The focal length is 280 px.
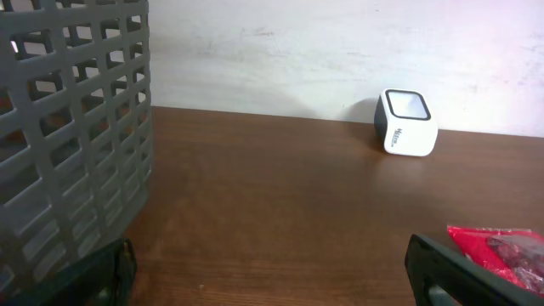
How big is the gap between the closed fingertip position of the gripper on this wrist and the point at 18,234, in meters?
0.164

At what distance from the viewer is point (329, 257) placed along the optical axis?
0.304m

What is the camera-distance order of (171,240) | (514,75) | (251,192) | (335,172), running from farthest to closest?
(514,75), (335,172), (251,192), (171,240)

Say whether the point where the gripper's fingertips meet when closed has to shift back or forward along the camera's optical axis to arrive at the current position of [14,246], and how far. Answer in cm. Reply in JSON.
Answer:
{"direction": "forward", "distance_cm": 6.4}

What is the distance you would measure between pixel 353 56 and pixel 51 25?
1.701 feet

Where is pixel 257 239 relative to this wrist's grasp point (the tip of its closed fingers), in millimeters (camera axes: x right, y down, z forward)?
(-18, 66, 225)

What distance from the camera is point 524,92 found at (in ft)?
1.918

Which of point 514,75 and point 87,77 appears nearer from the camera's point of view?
point 87,77

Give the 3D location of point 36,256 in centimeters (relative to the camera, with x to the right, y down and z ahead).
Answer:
(-15.3, 6.7, 17.7)

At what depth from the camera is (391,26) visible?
0.537 m

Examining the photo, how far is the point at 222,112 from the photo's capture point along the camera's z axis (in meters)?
0.625

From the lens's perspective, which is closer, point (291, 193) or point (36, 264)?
point (36, 264)

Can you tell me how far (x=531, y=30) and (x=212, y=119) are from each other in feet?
2.140

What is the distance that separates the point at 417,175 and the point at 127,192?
16.89 inches

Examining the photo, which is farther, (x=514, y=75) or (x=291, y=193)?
(x=514, y=75)

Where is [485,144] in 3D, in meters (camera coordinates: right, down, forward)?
(0.451, -0.019, 0.579)

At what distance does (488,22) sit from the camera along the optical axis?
525 millimetres

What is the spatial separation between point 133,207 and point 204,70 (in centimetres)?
37.0

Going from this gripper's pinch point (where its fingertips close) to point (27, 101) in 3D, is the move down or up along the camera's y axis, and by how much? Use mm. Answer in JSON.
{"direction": "up", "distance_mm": 63}

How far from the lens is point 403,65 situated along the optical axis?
1.873ft

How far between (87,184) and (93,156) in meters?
0.023

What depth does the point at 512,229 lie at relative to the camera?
33.6cm

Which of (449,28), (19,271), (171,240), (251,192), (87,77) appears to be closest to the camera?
(19,271)

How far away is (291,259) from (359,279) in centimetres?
7.2

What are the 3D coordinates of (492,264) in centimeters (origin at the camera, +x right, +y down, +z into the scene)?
(21.8, 11.0, 27.1)

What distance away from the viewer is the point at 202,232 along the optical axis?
0.323m

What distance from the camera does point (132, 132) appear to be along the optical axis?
0.275 metres
